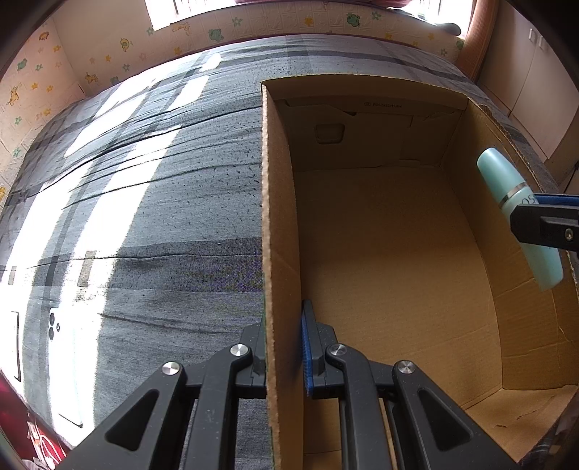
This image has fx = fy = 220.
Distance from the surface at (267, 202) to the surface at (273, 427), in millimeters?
approx. 86 mm
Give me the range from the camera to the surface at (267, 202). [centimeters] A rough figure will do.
approx. 9 cm
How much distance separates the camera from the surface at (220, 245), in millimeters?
approx. 207 mm
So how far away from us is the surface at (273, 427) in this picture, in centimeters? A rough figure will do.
approx. 6 cm
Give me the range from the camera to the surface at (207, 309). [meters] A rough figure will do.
approx. 0.18 m
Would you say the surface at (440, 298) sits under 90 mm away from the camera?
no
